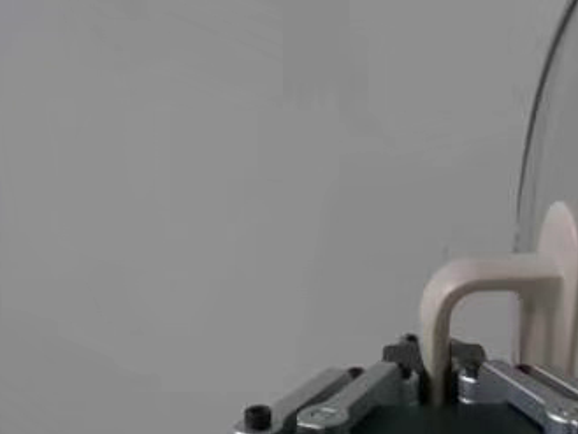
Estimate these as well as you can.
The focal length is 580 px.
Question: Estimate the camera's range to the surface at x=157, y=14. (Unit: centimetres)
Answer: Maybe 57.5 cm.

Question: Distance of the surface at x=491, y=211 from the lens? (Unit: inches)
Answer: That's 19.7 in.

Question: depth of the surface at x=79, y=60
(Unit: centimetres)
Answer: Looks like 60.6 cm.

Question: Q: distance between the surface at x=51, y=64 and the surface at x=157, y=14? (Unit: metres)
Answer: It comes to 0.121 m.

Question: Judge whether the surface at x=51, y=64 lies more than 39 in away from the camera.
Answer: no

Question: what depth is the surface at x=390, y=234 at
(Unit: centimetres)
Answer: It's roughly 52.4 cm from the lens.

